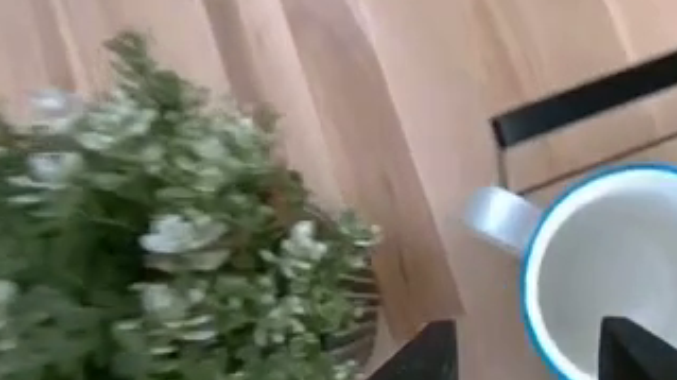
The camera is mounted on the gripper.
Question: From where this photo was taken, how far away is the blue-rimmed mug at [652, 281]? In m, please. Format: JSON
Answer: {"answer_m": 0.230}

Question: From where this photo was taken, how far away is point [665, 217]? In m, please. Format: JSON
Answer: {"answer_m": 0.222}

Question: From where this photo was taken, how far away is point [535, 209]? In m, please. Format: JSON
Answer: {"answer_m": 0.240}

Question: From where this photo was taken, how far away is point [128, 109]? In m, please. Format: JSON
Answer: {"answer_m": 0.207}

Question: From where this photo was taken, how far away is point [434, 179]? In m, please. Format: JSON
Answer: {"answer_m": 0.391}

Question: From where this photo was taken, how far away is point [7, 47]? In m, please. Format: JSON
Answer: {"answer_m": 0.463}

